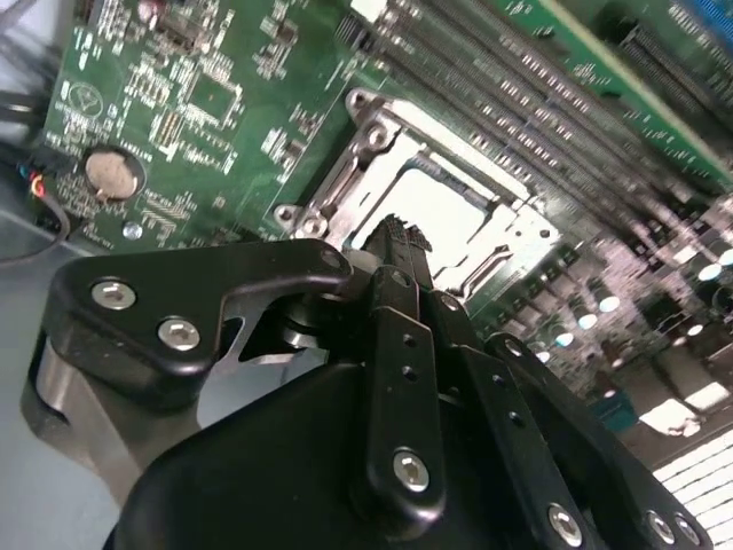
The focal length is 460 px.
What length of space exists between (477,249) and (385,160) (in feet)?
0.179

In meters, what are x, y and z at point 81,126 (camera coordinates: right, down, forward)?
(-0.110, -0.057, 0.175)

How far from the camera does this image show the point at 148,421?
0.219 ft

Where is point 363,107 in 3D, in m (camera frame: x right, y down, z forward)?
(0.000, -0.060, 0.165)

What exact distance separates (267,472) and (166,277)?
3.8cm

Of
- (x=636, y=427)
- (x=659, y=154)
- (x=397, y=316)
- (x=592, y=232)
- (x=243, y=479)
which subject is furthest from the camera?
(x=636, y=427)

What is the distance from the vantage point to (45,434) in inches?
3.07

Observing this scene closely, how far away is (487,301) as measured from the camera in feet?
0.696

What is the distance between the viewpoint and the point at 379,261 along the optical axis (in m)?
0.131

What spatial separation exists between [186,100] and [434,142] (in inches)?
3.69

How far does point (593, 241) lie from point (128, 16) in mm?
196

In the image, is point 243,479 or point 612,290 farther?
point 612,290

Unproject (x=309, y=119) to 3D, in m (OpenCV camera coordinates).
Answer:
(-0.020, -0.057, 0.169)

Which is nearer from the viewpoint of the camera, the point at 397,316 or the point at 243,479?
the point at 243,479

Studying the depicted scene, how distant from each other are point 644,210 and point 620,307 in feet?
0.172

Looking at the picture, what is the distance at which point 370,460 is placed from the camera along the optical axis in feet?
0.202

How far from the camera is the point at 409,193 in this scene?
175 mm

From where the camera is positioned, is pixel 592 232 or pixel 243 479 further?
pixel 592 232

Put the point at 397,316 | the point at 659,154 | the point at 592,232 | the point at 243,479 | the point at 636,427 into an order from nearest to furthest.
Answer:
the point at 243,479, the point at 397,316, the point at 659,154, the point at 592,232, the point at 636,427

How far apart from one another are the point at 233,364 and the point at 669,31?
17.0 cm

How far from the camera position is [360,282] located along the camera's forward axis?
11.9 cm

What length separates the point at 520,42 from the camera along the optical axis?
149mm

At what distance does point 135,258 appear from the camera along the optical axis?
79mm
